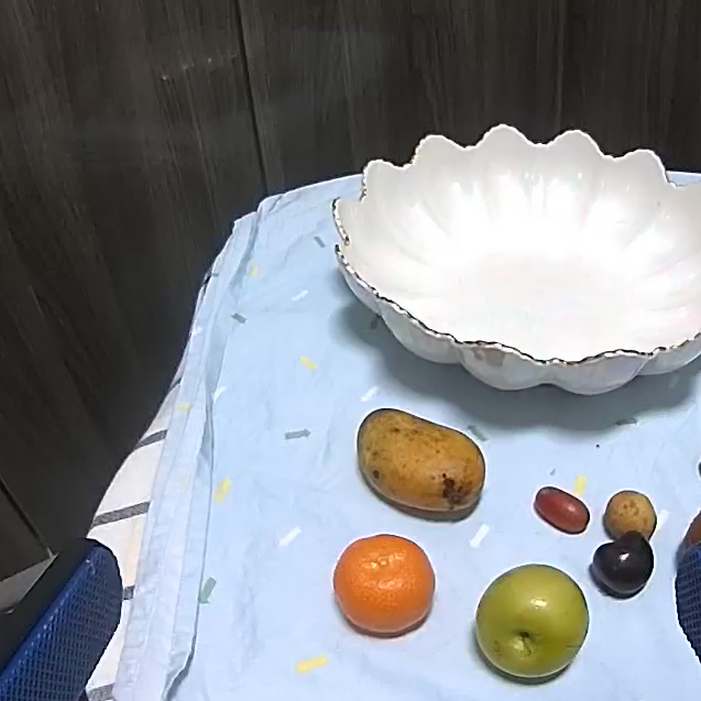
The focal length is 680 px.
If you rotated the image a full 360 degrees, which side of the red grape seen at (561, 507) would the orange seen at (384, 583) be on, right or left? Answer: left
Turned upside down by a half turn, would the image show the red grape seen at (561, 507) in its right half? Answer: no
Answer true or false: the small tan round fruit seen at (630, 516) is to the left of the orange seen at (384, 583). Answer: false
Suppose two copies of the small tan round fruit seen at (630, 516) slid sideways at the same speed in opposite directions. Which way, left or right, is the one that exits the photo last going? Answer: left
